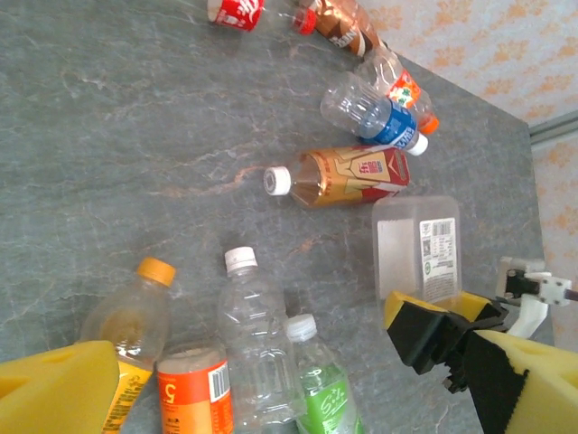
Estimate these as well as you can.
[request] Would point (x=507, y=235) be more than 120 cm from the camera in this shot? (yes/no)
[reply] no
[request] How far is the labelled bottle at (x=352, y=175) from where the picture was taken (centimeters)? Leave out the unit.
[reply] 39.4
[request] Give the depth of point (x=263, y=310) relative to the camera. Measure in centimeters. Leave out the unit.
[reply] 33.6
